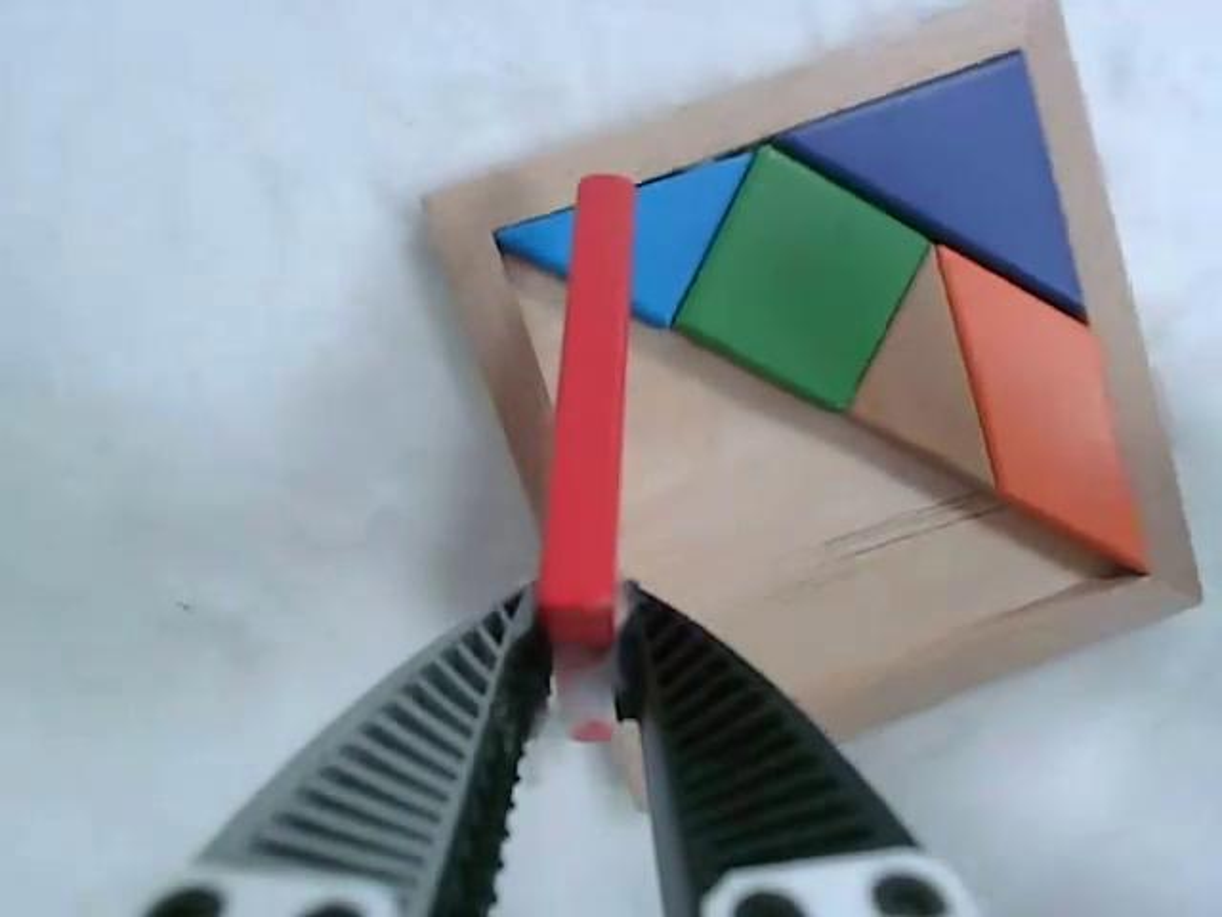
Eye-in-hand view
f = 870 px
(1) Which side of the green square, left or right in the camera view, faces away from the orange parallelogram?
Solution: left
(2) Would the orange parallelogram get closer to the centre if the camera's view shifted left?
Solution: no
